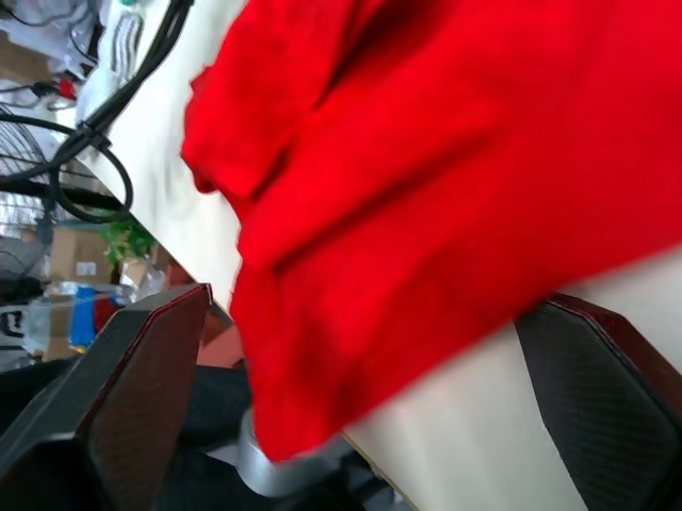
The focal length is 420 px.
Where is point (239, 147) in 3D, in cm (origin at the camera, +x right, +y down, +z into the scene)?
(-3.6, -3.7, 15.1)

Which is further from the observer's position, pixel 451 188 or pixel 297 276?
pixel 297 276

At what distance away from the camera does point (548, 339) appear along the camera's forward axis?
0.08 m

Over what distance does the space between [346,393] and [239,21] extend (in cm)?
13.3

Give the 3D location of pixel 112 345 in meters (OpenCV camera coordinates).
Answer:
(-0.036, 0.015, 0.066)

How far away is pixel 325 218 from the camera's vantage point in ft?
0.37

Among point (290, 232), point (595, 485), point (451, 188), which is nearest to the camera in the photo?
point (595, 485)

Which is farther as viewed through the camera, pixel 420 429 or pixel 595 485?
pixel 420 429

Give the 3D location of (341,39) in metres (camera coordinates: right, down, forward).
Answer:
(0.000, -0.062, 0.122)

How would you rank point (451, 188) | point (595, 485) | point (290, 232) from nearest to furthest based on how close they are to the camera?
point (595, 485) < point (451, 188) < point (290, 232)

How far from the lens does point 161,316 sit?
75 millimetres

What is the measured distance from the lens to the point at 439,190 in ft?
0.32

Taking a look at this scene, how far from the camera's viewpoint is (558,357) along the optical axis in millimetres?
77

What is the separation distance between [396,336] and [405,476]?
0.144ft

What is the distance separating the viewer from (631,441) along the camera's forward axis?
6.1 centimetres

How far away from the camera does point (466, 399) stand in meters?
0.11

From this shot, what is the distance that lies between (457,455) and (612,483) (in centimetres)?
4.8

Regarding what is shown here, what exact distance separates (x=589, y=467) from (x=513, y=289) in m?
0.04

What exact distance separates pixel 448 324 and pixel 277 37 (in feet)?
0.37

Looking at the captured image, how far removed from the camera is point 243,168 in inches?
5.88

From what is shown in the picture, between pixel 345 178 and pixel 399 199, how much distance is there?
15 mm

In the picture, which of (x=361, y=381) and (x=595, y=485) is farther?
(x=361, y=381)

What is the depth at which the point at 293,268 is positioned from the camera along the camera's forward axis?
13.1cm
